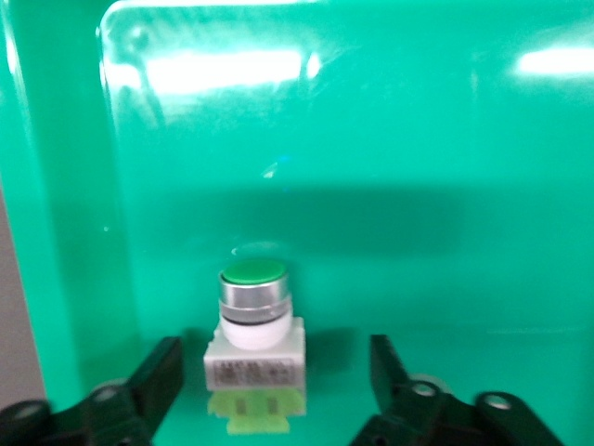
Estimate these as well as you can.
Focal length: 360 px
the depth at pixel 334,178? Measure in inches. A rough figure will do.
6 in
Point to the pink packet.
I can't answer that: there isn't a pink packet in the photo.
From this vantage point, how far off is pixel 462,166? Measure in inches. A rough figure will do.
6 in
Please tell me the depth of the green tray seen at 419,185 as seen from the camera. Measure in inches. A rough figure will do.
6 in
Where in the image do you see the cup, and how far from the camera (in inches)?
I'd need a view that shows the cup, and this one doesn't.
